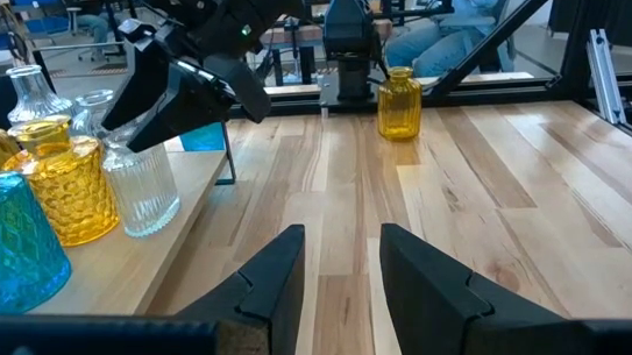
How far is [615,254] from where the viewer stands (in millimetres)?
321

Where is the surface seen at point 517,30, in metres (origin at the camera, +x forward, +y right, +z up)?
(0.594, 0.319, 0.232)

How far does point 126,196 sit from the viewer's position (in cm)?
31.6

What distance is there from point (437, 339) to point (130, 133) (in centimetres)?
32.2

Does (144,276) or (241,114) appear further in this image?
(241,114)

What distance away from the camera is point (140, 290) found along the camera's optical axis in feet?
0.88

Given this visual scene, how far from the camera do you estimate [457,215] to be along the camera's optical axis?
15.18 inches

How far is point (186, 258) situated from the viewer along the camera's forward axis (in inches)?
14.24

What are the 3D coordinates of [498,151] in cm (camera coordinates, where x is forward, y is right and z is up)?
(49.6, 24.0, 3.4)

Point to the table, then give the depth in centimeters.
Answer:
[462, 185], 43.3 centimeters

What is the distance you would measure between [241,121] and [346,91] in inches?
7.59

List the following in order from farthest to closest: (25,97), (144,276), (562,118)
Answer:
(562,118), (25,97), (144,276)

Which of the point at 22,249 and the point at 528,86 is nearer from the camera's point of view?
the point at 22,249

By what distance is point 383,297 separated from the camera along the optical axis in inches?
11.90

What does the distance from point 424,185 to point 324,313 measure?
212 millimetres

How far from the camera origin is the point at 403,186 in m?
0.44

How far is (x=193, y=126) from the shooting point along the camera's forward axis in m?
0.31

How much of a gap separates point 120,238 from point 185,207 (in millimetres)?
62
